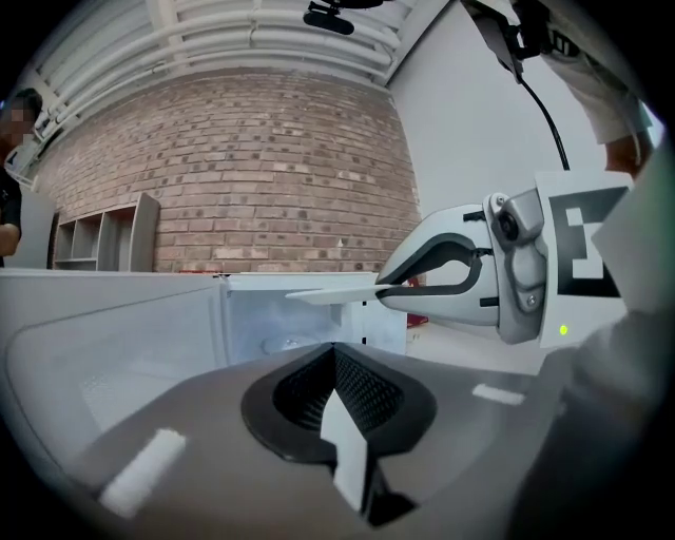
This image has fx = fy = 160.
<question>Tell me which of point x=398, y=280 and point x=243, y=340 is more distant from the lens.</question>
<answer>point x=243, y=340</answer>
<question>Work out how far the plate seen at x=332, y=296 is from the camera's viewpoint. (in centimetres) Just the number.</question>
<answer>13.9</answer>
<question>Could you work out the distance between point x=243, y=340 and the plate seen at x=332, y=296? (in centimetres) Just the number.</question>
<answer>44.0</answer>
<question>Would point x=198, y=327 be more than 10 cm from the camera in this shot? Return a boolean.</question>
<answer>True</answer>
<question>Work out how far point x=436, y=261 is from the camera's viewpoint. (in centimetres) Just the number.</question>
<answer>13.6</answer>
